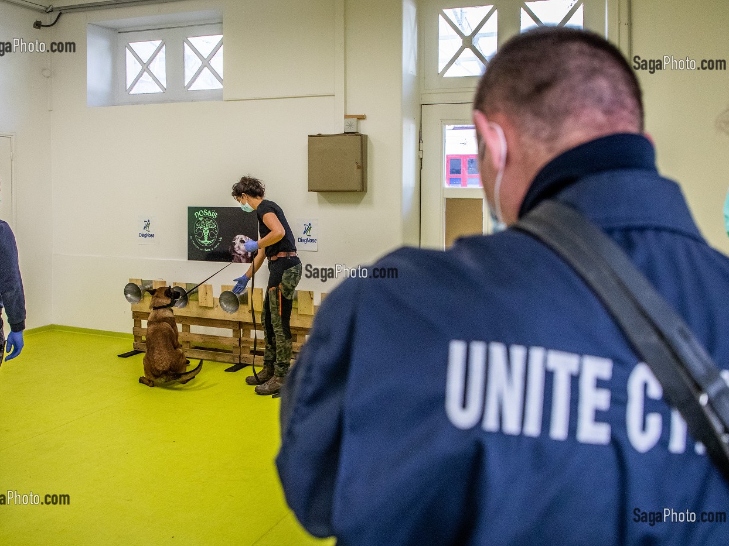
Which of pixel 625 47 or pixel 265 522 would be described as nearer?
pixel 265 522

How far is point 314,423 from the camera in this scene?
2.70 feet

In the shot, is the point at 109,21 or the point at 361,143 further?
the point at 109,21

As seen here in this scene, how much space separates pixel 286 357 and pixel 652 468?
509 cm

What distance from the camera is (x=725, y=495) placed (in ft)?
2.57

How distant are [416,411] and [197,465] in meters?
3.64

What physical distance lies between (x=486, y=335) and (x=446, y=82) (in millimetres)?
6056

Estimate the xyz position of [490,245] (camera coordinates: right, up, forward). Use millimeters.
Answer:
(160, 35, 848)

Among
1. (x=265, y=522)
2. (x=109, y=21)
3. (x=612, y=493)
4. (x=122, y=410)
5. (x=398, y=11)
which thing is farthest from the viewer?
(x=109, y=21)

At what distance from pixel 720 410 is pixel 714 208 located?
215 inches

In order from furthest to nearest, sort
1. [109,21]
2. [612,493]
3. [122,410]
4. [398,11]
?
[109,21], [398,11], [122,410], [612,493]

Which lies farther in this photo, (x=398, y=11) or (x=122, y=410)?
(x=398, y=11)

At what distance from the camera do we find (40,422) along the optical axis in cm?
481

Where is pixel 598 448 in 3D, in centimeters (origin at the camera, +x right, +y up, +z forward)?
(27, -20, 76)

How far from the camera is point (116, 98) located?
7.90 m

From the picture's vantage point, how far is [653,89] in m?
5.59

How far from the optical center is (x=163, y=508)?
352 cm

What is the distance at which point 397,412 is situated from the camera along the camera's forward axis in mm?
778

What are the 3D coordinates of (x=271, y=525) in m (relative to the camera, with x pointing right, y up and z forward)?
(-0.47, -1.29, 3.36)

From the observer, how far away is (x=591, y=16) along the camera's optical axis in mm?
5921

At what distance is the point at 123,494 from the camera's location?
3.69m

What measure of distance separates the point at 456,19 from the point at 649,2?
1.72 meters

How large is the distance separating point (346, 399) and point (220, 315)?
586cm
